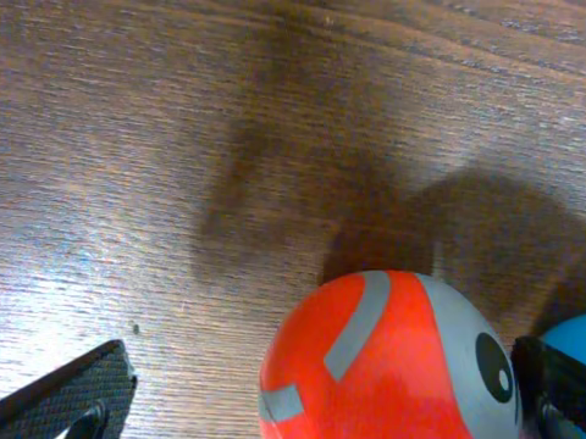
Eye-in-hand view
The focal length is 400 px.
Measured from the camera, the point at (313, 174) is 104 mm away.
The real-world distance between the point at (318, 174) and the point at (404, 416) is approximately 60 mm.
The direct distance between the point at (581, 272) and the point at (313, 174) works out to 88 mm.
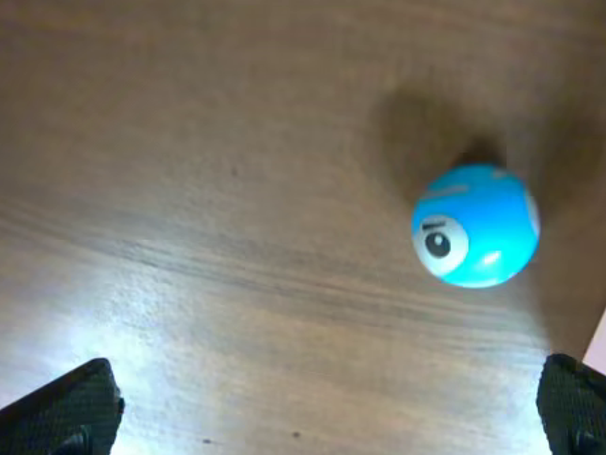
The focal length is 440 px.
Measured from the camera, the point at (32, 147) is 295 mm away.
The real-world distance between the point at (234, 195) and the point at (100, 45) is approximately 115 mm.
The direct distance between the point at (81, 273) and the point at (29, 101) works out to 117 mm.
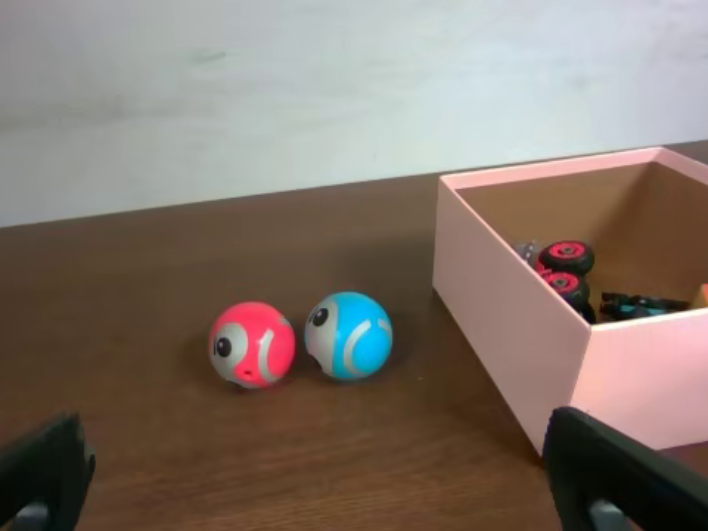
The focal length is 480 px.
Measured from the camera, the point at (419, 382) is 332 mm away.
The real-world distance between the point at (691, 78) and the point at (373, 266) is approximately 518 mm.
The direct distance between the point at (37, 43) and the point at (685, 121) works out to 811 mm.
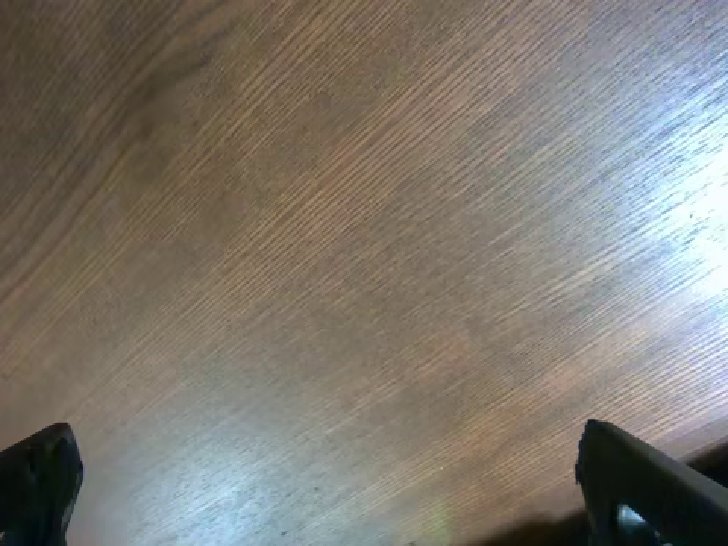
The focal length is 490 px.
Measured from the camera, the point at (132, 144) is 225 mm away.
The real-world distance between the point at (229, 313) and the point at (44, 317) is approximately 113 mm.
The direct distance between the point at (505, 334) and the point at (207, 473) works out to 202 mm.
